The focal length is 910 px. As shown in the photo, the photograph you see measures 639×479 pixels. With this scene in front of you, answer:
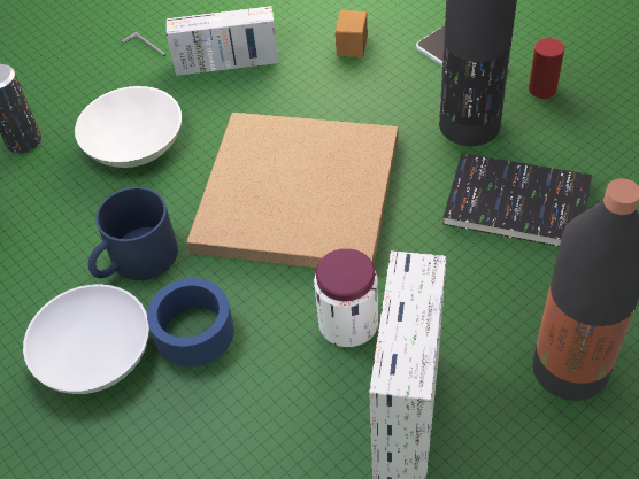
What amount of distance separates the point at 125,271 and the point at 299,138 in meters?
0.314

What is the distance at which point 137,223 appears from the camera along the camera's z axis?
4.053 ft

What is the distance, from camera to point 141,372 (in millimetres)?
1105

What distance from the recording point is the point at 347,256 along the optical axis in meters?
1.056

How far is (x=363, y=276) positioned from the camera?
103.7cm

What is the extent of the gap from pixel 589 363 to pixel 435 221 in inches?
12.55

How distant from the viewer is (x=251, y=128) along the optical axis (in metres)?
1.322

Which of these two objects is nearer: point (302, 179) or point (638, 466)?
point (638, 466)

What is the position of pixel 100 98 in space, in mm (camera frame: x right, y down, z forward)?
(-325, -210, 1354)

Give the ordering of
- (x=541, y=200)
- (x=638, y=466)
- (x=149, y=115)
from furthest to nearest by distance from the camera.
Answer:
(x=149, y=115), (x=541, y=200), (x=638, y=466)

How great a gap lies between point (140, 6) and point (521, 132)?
687 millimetres

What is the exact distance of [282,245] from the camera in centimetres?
118.4

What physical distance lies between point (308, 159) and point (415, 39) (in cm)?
32.3

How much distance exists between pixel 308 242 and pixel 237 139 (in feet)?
0.723

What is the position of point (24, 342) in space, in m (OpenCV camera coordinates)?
(-0.355, 0.124, 1.093)

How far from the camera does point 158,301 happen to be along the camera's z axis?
3.645 feet

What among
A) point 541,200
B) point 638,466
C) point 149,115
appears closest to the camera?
point 638,466

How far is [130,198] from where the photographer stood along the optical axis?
1196 millimetres

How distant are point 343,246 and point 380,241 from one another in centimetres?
6.1

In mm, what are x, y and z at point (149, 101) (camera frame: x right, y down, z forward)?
(-254, -207, 1370)

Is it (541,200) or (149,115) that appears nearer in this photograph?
(541,200)

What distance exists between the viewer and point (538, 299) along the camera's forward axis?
113.7 cm
